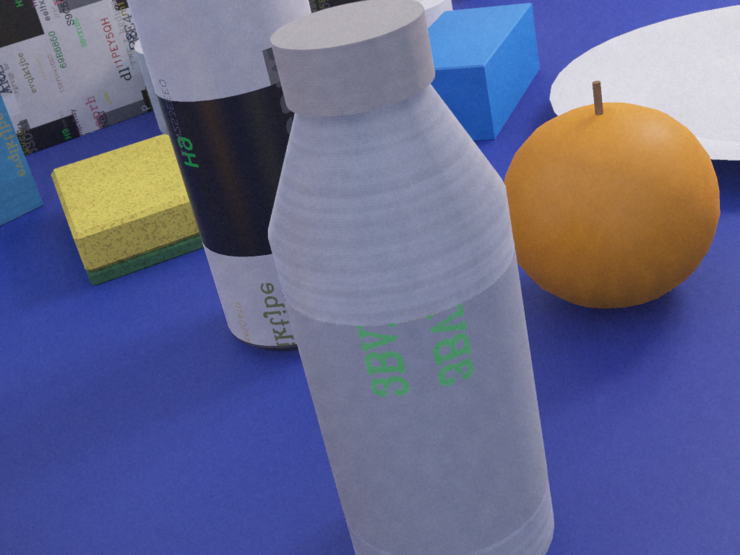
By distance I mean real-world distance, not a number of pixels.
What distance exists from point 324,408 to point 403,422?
20 millimetres

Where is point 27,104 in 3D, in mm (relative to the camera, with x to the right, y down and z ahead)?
(-196, -99, 579)

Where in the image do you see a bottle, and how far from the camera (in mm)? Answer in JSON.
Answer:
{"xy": [405, 294], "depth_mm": 194}

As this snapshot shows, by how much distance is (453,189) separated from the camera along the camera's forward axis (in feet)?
0.64

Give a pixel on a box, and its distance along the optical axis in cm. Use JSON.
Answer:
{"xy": [484, 63], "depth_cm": 45.4}

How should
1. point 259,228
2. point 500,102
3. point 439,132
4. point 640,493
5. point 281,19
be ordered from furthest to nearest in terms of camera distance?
point 500,102, point 259,228, point 281,19, point 640,493, point 439,132

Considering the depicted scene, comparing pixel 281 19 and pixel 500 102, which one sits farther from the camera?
pixel 500 102

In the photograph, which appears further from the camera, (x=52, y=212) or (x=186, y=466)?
(x=52, y=212)

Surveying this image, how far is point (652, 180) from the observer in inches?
11.43

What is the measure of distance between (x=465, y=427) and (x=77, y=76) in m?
0.45

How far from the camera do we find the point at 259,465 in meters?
0.29

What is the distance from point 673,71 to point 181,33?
285 mm

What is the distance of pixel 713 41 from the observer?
19.75 inches

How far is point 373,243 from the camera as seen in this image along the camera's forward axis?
19.1 centimetres

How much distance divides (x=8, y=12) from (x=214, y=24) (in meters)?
0.32

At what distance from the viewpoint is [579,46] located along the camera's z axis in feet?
1.85

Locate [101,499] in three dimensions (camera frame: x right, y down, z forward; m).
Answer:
(-0.078, 0.064, 0.294)

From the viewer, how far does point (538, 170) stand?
0.996 feet

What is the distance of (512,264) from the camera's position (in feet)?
0.69
